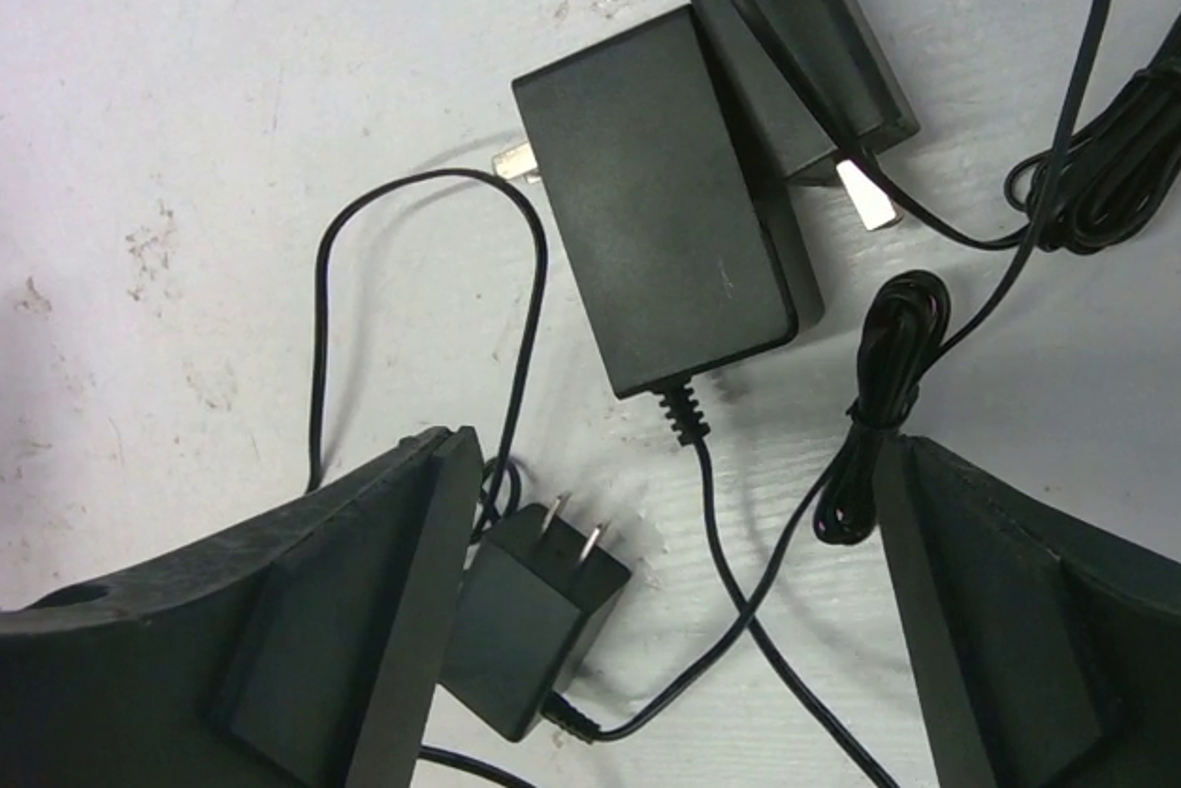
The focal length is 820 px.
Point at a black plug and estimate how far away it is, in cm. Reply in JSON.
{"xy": [545, 581], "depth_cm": 20.2}
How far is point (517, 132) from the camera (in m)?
0.213
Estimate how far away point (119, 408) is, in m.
0.289
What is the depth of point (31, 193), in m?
0.288
